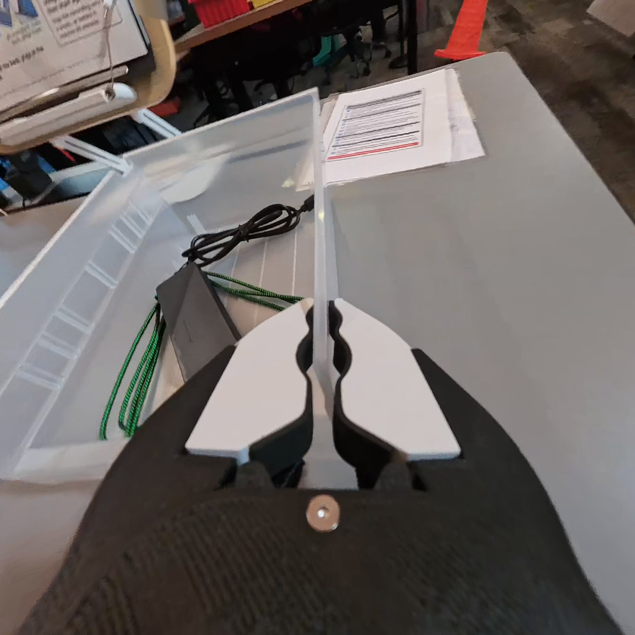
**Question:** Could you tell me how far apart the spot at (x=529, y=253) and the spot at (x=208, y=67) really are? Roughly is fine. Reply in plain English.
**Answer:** Measured point to point, the spot at (x=529, y=253) and the spot at (x=208, y=67) are 81 in apart.

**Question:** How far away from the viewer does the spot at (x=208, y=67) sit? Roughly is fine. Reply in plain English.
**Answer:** By my estimate, the spot at (x=208, y=67) is 62 in from the camera.

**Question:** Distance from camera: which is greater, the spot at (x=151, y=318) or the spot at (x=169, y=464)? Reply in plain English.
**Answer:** In terms of distance to the camera, between the spot at (x=151, y=318) and the spot at (x=169, y=464) the larger belongs to the spot at (x=151, y=318).

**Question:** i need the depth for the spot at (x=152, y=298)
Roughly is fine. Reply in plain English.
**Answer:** The camera is separated from the spot at (x=152, y=298) by 11 in.

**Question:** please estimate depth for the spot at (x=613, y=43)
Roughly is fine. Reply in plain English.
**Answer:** Measured from the camera, the spot at (x=613, y=43) is 69 in away.

